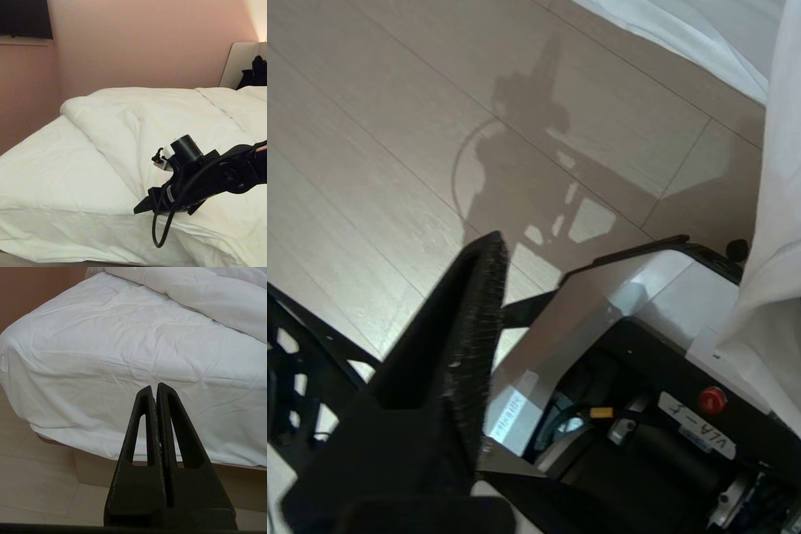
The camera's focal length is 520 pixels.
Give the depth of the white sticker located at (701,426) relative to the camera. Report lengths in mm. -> 500 millimeters
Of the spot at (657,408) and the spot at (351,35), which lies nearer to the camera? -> The spot at (657,408)
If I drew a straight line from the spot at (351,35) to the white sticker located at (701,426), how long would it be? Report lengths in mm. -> 1066 millimeters
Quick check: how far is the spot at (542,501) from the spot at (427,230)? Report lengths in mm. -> 804 millimeters
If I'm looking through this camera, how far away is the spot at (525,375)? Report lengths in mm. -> 614 millimeters
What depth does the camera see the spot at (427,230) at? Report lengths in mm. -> 1113 millimeters
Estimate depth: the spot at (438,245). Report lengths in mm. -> 1100 millimeters
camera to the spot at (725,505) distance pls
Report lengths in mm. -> 465 millimeters
